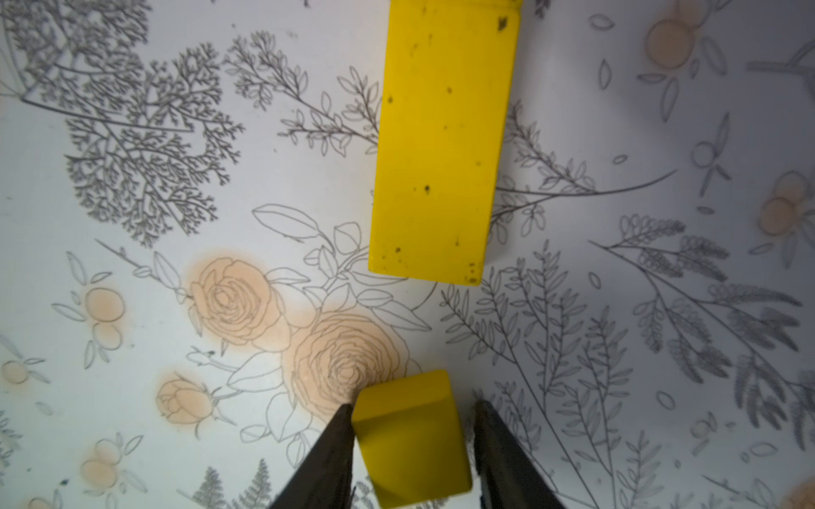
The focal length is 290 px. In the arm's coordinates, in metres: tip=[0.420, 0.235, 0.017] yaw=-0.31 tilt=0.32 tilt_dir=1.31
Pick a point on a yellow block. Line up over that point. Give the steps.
Yellow block: pixel (410, 440)
Where the gripper would land: (413, 419)
Error right in the picture ≈ -0.001 m
Error up in the picture ≈ 0.002 m
Picture right, in the arm's axes = (cos(yaw), sin(yaw)) = (cos(-0.31), sin(-0.31)) = (0.952, -0.305)
Picture up, in the arm's axes = (-sin(yaw), cos(yaw)) = (0.305, 0.952)
Move = error right × picture right + error up × picture up = -0.001 × (0.952, -0.305) + 0.002 × (0.305, 0.952) = (0.000, 0.002) m
Goal = tip + move = (0.420, 0.235) + (0.000, 0.002) = (0.420, 0.237) m
Distance to move = √(0.000² + 0.002²) = 0.002 m
Lined up to begin with (within 0.02 m)? 0.002 < 0.02, so yes
